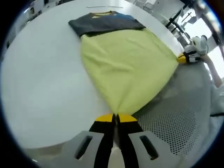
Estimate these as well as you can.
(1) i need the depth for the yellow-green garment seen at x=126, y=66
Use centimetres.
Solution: 16.6 cm
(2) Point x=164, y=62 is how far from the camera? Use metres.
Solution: 0.209 m
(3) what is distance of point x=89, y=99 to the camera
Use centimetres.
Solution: 14.0 cm
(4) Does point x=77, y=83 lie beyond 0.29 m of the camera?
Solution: no
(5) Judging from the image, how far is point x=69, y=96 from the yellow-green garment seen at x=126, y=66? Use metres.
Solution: 0.141 m
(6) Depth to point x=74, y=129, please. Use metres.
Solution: 0.112 m
